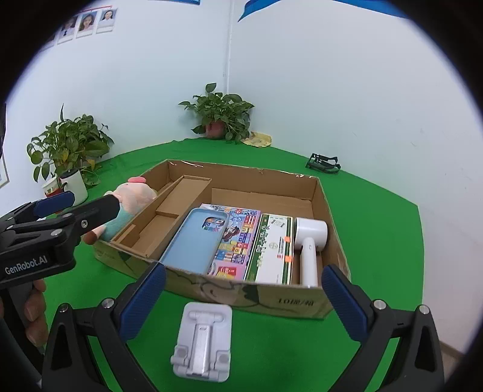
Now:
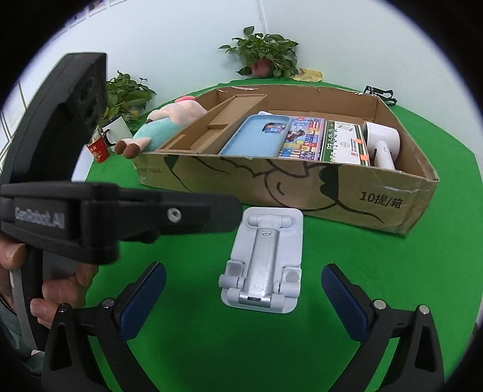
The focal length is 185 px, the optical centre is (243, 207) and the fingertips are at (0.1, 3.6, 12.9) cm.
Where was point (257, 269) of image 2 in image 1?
[197, 354]
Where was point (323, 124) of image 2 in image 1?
[258, 218]
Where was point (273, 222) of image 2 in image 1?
[207, 318]
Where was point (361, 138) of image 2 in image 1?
[290, 235]
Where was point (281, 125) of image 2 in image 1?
[219, 220]
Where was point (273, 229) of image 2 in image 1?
[207, 324]
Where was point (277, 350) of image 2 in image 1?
out of view
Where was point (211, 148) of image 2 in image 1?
[158, 250]
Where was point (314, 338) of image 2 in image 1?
out of view
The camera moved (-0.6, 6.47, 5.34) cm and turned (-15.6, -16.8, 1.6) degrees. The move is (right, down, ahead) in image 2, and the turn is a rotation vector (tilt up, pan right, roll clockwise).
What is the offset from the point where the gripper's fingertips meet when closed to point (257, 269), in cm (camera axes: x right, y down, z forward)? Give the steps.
In image 1: (197, 354)
Lens distortion: too large to triangulate
Depth by eye ≈ 14.3 cm
Right of the camera ≈ 1.1 cm
Down from the camera ≈ 5.0 cm
Offset = (right, down, depth) - fingertips = (1.1, 5.0, 14.3) - (0.1, 3.6, 12.9) = (1.0, 1.4, 1.4) cm
Between the fingers? maybe
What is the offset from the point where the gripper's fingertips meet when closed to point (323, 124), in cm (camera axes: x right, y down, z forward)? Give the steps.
In image 1: (258, 218)
Lens distortion: too large to triangulate
Depth by eye ≈ 26.1 cm
Right of the camera ≈ 13.3 cm
Down from the camera ≈ -13.7 cm
Offset = (right, down, depth) - fingertips = (13.3, -13.7, 26.1) - (0.1, 3.6, 12.9) = (13.2, -17.3, 13.2) cm
Between the fingers? no
